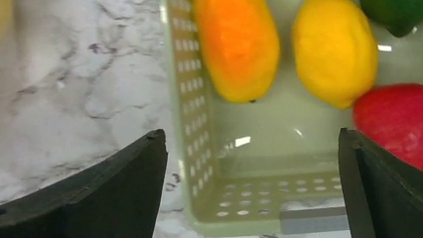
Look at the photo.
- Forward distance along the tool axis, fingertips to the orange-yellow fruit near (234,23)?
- 13.6 cm
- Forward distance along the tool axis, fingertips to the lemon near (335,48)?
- 11.7 cm
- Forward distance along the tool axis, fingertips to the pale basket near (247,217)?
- 2.5 cm
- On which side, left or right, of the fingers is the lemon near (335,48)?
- right
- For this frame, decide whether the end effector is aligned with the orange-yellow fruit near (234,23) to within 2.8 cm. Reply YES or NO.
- NO
